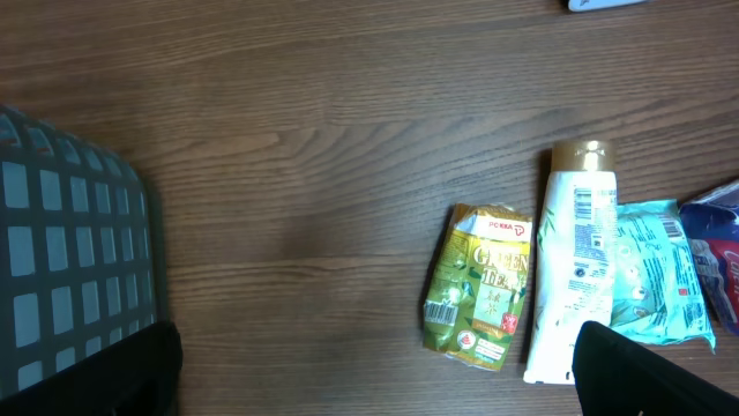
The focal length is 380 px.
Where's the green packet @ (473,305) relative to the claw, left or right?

Right.

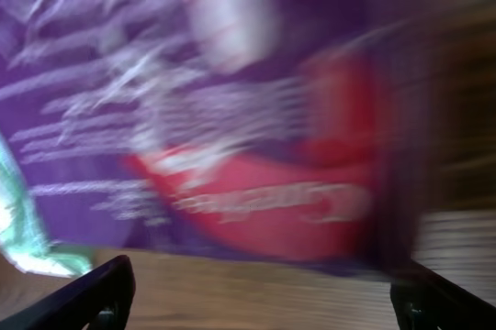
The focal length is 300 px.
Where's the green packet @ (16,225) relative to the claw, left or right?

Left.

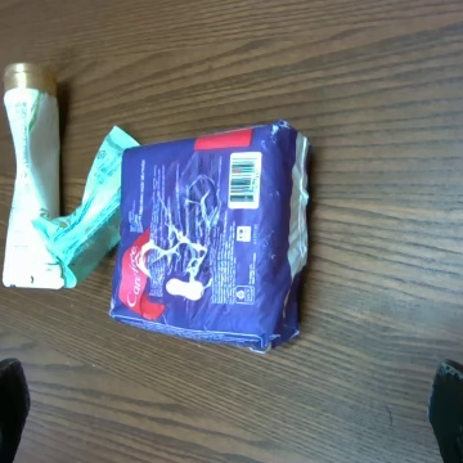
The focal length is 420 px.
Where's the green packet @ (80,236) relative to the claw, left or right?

Left.

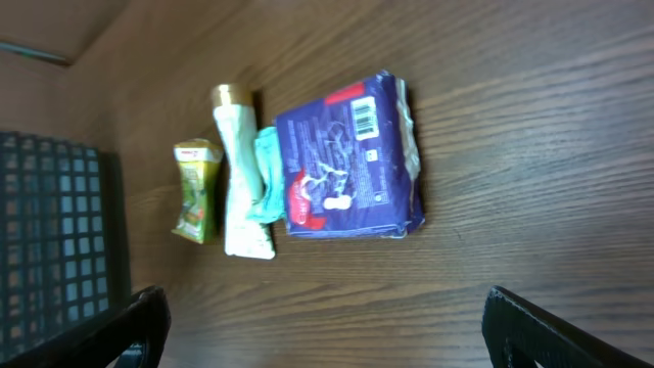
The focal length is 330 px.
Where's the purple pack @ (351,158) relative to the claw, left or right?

Right.

